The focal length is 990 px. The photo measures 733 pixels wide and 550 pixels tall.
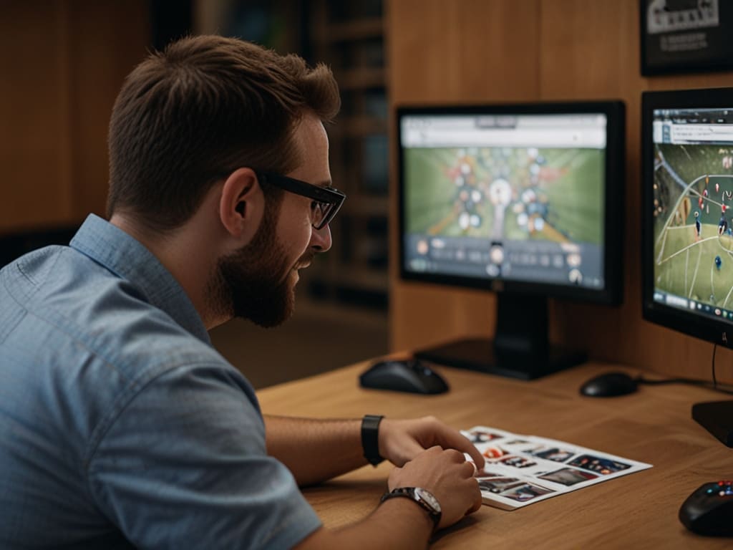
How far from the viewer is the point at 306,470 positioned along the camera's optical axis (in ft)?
4.98

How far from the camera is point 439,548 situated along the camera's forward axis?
1.27 meters

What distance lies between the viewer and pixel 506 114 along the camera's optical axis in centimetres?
209

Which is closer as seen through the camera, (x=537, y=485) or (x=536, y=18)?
(x=537, y=485)

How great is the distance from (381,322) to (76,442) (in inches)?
200

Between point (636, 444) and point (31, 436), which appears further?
point (636, 444)

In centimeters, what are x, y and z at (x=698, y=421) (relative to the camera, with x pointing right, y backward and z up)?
(58, -172, -26)

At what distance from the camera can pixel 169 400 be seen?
39.8 inches

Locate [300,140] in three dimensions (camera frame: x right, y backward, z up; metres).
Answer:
(-0.09, -1.28, 0.17)

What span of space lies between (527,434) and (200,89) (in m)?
0.86

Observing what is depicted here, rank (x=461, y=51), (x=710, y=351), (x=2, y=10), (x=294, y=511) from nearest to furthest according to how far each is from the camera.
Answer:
(x=294, y=511) → (x=710, y=351) → (x=461, y=51) → (x=2, y=10)

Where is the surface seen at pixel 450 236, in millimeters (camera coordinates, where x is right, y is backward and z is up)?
(190, -2236, 87)

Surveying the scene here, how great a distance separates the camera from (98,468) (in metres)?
1.01

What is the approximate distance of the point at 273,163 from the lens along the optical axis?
1237 mm

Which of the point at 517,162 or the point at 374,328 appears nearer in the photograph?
the point at 517,162

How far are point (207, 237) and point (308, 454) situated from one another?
46 centimetres

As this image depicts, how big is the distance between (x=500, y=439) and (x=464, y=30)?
117 cm

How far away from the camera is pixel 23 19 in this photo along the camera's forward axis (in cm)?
533

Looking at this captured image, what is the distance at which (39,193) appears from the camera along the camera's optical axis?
5.57 meters

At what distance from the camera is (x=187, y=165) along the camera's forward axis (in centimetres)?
119

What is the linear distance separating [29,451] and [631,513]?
78cm

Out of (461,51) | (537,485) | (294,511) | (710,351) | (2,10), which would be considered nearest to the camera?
(294,511)

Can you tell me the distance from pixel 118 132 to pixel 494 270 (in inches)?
43.7
